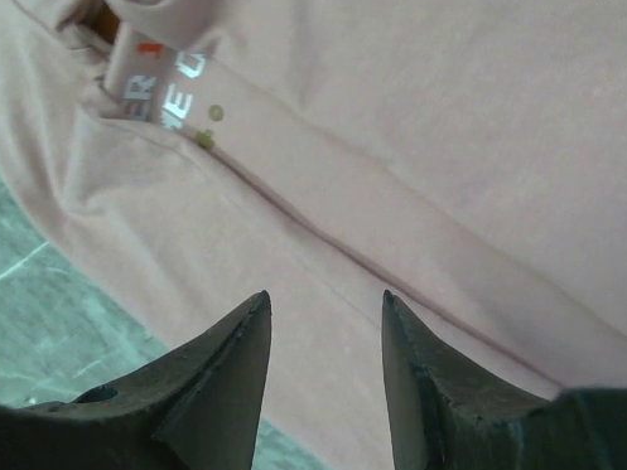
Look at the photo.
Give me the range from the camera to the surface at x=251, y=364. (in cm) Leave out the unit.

11.9

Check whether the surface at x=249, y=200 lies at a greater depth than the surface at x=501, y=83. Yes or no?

Yes

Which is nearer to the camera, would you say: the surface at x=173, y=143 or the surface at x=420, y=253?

surface at x=420, y=253

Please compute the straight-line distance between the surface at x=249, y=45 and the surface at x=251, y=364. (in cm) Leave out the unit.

15.0

